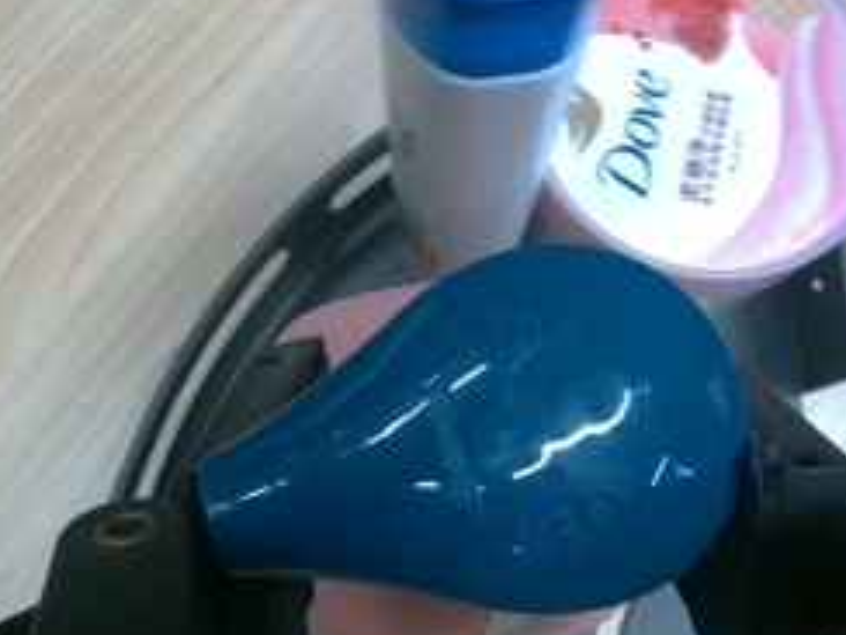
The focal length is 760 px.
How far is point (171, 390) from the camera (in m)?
0.218
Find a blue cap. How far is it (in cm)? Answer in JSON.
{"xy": [483, 12], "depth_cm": 10.1}
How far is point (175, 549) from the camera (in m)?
0.069
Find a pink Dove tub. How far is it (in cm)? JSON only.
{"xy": [719, 157], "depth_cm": 19.0}
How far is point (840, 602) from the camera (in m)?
0.074
